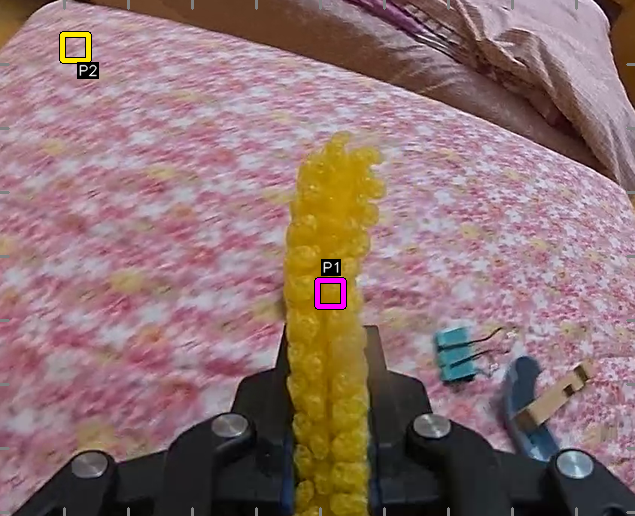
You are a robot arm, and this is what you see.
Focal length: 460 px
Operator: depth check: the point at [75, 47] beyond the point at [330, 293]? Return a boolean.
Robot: true
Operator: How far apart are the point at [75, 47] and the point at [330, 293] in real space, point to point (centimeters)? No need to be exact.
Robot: 28 cm
